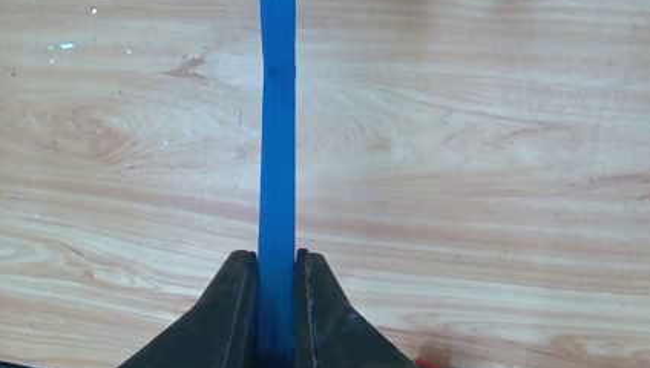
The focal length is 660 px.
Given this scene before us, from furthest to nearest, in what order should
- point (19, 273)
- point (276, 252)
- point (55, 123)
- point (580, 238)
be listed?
1. point (19, 273)
2. point (55, 123)
3. point (580, 238)
4. point (276, 252)

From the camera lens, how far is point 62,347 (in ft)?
1.354

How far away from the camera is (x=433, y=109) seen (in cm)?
33.2

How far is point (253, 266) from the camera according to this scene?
128mm

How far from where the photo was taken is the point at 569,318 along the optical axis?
34.5cm

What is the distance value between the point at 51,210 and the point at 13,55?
94mm

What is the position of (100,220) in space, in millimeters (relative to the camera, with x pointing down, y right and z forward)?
(22, -135, 384)

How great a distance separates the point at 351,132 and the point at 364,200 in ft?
0.119

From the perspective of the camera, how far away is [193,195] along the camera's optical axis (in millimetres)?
368

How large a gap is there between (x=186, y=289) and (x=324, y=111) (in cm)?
13.5

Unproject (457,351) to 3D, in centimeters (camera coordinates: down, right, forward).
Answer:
(9.1, 7.1, 36.1)

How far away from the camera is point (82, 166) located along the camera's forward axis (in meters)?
0.378

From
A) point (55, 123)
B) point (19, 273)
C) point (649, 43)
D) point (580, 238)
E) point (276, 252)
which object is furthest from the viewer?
point (19, 273)

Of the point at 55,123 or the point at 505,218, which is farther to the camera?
the point at 55,123

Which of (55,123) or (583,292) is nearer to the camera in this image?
(583,292)

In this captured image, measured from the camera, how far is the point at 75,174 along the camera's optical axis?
0.380 m

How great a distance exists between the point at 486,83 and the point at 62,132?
0.238 meters

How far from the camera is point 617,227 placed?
329mm

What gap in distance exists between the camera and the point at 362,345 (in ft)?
0.296

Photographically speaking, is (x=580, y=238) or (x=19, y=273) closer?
(x=580, y=238)

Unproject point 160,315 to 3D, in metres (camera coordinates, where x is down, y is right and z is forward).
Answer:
(0.079, -0.100, 0.392)

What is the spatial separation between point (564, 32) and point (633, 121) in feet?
0.172

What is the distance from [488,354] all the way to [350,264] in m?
0.087
